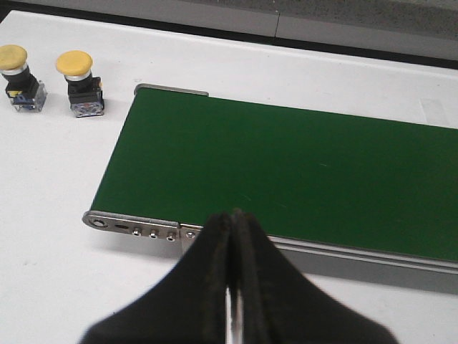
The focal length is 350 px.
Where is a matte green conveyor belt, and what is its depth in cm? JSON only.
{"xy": [347, 180], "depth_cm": 32.8}
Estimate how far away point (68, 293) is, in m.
0.317
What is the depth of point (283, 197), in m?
0.313
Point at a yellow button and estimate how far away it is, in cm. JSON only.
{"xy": [75, 62], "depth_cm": 38.8}
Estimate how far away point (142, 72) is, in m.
0.494
